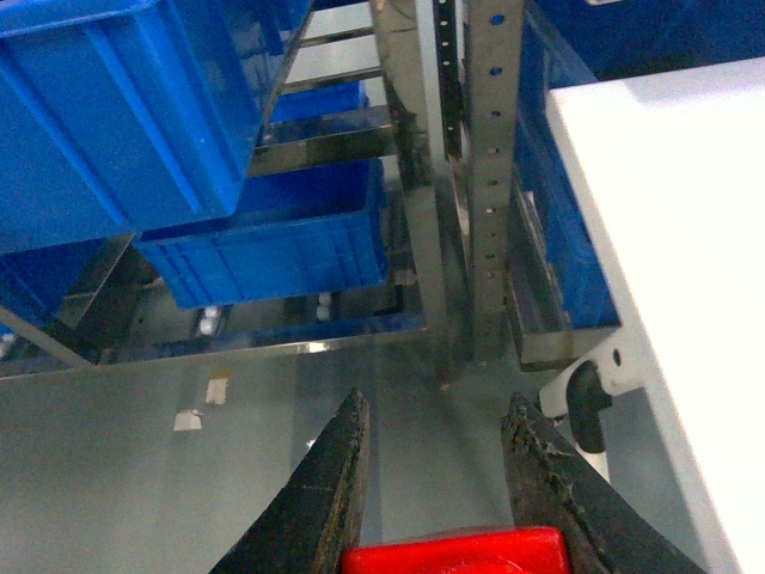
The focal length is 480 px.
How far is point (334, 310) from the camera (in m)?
1.15
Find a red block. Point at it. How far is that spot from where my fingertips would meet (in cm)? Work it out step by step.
Where the fingertips would meet: at (433, 404), depth ≈ 10.1 cm
Red block: at (454, 555), depth ≈ 6.5 cm
Forward = object depth - fingertip depth = 6.5 - 10.1 = -3.6 cm
Right of the fingertips ≈ 0.0 cm
Down from the fingertips ≈ 1.2 cm
Straight-line distance = √(forward² + right² + down²) = √((-3.6)² + 0.0² + 1.2²) = 3.8 cm
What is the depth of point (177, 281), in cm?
87.7
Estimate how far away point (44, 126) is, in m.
0.31
